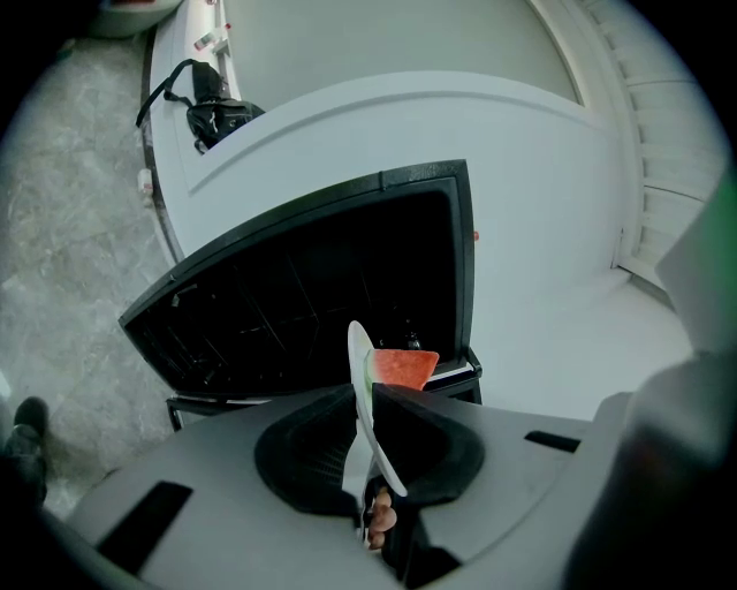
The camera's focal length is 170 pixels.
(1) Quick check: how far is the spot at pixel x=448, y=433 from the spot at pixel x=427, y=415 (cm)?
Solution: 1.3 cm
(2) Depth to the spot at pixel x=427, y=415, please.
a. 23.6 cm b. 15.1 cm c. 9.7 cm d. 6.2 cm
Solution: d.
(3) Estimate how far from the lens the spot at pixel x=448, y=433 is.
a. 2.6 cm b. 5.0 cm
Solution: b.
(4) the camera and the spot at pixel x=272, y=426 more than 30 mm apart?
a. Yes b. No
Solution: a.
